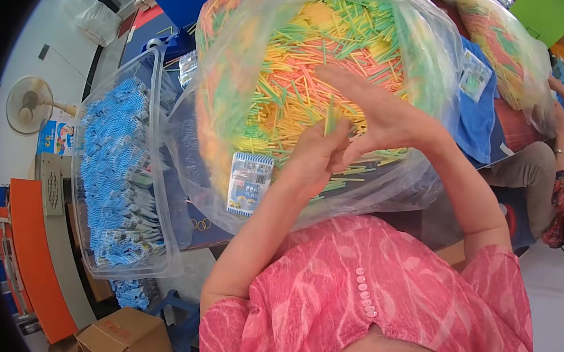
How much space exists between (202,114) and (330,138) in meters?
0.247

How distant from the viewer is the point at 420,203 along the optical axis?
35.5 centimetres

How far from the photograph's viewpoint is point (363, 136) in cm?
24.5

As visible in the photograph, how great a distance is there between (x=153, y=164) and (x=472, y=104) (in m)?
0.731

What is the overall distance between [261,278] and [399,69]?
464mm

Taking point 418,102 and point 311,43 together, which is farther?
point 311,43

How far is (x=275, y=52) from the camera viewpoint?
350 millimetres

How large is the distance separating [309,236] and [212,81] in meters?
0.322

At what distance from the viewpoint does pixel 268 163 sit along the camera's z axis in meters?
0.363

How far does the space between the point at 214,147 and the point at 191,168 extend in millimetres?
56

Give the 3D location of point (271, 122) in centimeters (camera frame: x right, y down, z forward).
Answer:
(-2.1, -10.1, 39.9)

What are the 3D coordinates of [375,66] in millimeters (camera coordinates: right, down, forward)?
(182, -228, 361)

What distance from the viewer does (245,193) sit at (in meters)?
0.367

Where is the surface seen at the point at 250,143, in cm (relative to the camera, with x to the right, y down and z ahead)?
(-5.7, -5.8, 38.0)

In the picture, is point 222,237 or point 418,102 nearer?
point 418,102

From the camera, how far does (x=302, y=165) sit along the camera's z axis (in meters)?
0.266

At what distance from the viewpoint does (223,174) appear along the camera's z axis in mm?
382

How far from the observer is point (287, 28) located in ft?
1.085

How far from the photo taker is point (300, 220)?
35.0cm

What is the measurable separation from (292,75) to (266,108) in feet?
0.274
